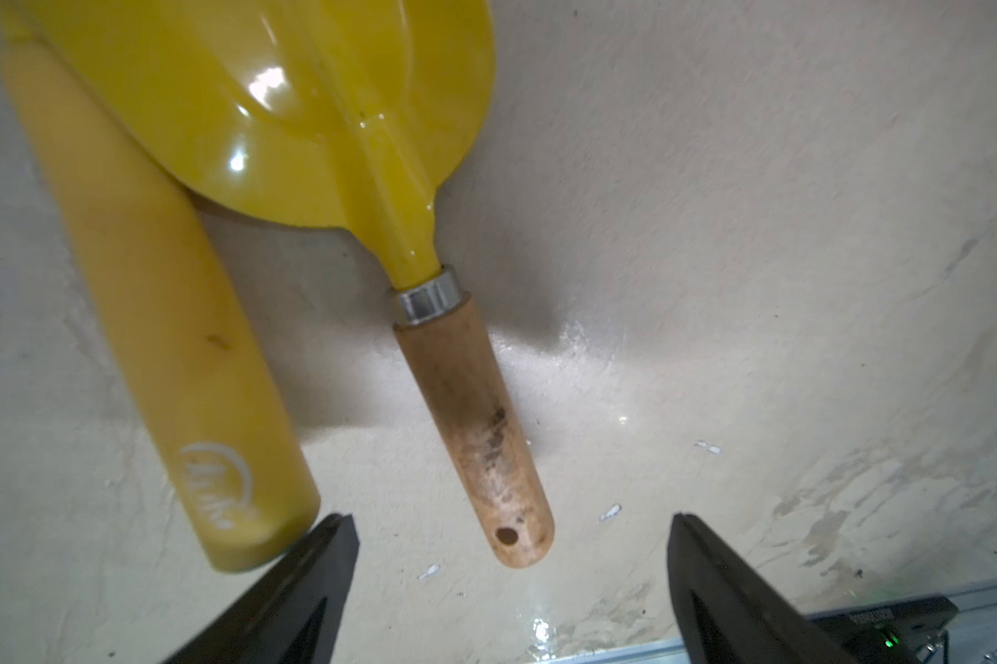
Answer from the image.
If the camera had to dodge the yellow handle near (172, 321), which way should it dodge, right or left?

Right.

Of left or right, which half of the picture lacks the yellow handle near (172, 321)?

Right.

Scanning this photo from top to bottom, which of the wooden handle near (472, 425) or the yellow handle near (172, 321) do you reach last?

The wooden handle.

